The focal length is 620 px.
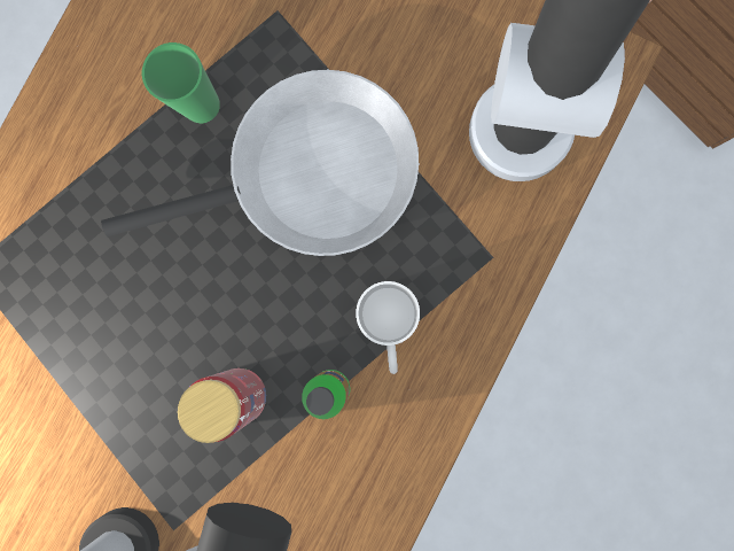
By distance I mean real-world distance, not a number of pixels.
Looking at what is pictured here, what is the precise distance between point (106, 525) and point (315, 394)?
336mm

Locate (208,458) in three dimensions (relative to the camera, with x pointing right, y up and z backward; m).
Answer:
(-0.208, -0.239, -0.812)

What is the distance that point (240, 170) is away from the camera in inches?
31.55

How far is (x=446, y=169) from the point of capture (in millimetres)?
825

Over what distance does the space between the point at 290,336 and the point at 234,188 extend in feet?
0.672

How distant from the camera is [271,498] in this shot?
80.5 centimetres

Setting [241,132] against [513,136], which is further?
[241,132]

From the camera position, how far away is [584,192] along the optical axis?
815 mm

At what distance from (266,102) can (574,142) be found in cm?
40.8

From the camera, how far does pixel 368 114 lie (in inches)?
32.69

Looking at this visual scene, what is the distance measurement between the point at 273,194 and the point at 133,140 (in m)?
0.208

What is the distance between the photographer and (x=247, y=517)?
0.502 meters

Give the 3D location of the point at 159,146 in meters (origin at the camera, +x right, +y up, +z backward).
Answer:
(-0.281, 0.176, -0.844)

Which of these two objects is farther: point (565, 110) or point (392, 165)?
point (392, 165)

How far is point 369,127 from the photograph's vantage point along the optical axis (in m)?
0.829

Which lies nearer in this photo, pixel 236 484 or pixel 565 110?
pixel 565 110

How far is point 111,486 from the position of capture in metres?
0.815
